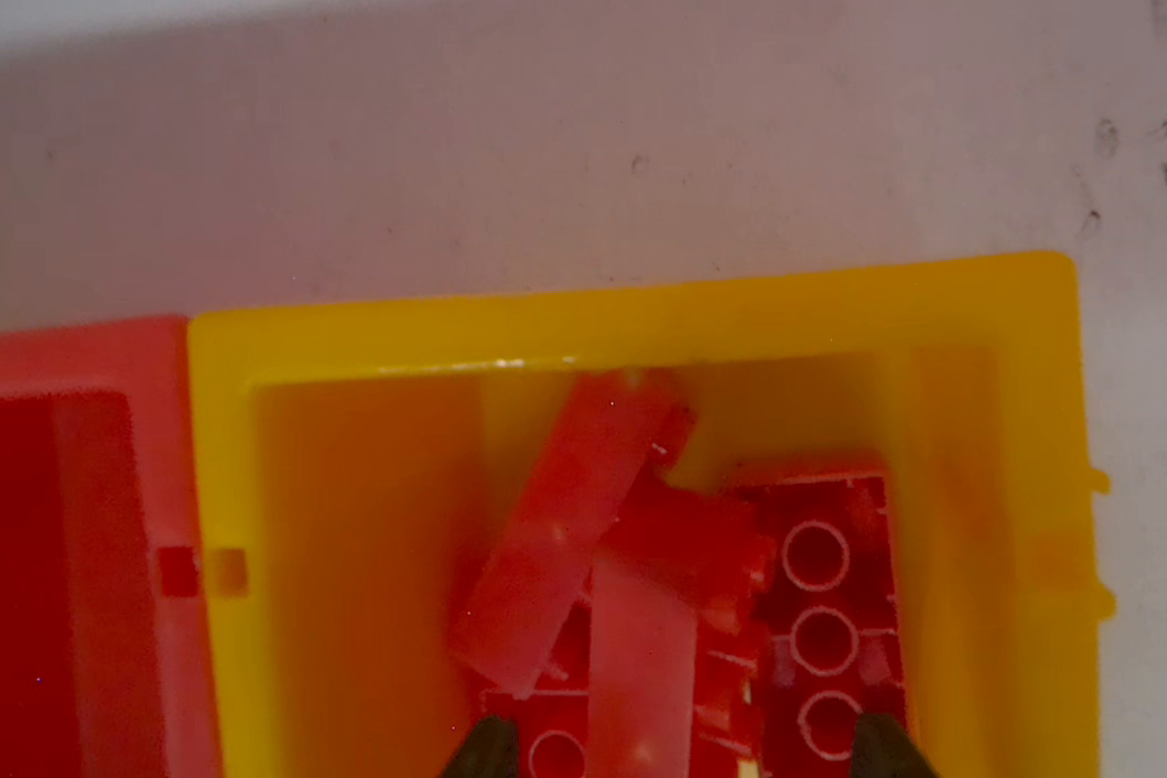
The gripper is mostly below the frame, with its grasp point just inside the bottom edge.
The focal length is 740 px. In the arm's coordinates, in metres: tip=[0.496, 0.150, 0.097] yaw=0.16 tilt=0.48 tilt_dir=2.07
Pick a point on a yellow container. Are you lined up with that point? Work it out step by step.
Yellow container: pixel (344, 683)
Where the gripper would land: (697, 653)
Offset right in the picture ≈ -0.055 m
Offset up in the picture ≈ -0.002 m
Picture right, in the arm's axes = (cos(yaw), sin(yaw)) = (cos(0.16), sin(0.16)) = (0.987, 0.159)
Picture up, in the arm's axes = (-sin(yaw), cos(yaw)) = (-0.159, 0.987)
Move = offset right · picture right + offset up · picture up = -0.055 · (0.987, 0.159) + (-0.002) · (-0.159, 0.987) = (-0.054, -0.011) m
New position = tip + move = (0.496, 0.150) + (-0.054, -0.011) = (0.442, 0.139) m
Distance to move = √((-0.054)² + (-0.011)²) = 0.055 m
Lined up (within 0.02 m)? 0.055 ≥ 0.02, so no
